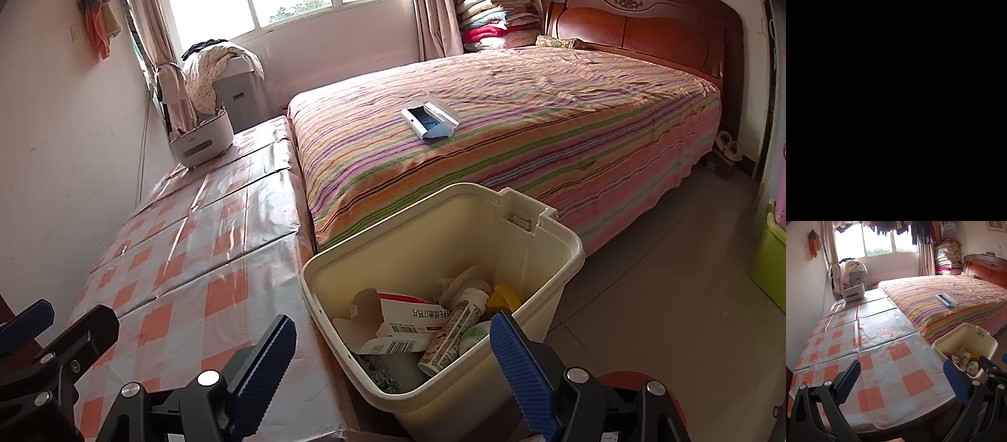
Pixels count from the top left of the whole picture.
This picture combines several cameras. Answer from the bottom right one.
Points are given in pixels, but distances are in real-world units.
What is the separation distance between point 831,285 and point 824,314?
3.417 feet

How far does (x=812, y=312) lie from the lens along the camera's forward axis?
788mm

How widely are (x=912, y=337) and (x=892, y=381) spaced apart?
0.166 metres

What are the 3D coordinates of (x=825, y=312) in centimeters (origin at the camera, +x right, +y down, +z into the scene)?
(-89.1, -23.5, 107.2)

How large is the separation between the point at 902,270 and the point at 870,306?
8.125 feet

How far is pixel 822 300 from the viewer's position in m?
1.029

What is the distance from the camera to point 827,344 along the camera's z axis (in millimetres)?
380

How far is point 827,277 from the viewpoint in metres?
1.236

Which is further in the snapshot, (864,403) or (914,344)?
(914,344)

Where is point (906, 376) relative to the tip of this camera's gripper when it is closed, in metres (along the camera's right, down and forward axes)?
(0.016, 0.070, 0.098)

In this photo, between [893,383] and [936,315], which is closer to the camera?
[893,383]

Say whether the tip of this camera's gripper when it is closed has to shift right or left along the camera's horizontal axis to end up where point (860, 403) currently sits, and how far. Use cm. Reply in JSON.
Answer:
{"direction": "left", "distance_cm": 8.9}

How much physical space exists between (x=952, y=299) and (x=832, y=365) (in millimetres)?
614

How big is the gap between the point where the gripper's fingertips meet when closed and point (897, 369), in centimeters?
13.4

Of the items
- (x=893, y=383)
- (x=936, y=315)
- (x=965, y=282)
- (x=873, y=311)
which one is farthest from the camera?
(x=965, y=282)

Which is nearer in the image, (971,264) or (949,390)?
(949,390)

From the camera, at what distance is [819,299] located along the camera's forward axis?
0.947m

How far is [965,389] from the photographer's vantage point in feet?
0.190

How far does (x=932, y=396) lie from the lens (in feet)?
0.581

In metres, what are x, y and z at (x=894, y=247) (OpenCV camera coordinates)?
(-0.095, -2.269, 2.179)

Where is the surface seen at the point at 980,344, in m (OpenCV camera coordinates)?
(0.329, 0.050, 0.312)

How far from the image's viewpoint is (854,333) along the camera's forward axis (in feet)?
1.365

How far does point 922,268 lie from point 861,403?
3.143m

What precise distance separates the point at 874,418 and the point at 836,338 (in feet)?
1.192

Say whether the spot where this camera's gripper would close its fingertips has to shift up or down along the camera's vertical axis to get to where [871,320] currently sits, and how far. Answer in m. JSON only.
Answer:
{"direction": "up", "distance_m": 0.090}

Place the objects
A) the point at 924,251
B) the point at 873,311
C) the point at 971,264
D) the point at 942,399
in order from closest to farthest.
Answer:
the point at 942,399 → the point at 873,311 → the point at 971,264 → the point at 924,251

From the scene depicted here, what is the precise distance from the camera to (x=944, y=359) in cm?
24.3
